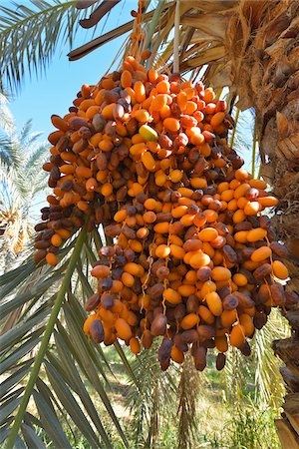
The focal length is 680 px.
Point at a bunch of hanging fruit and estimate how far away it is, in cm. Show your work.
Pixel: (163, 218)
Endpoints: (104, 77), (223, 364)
Apparent size = sqrt((223 - 104)**2 + (364 - 77)**2) = 311 px
Real size ~ 58.0 cm
Depth = focal length * real size / apparent size = 680 * 58.0 / 311 = 126.8 cm
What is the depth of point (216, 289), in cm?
116.2
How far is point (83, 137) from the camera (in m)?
1.35
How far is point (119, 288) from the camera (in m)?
1.18
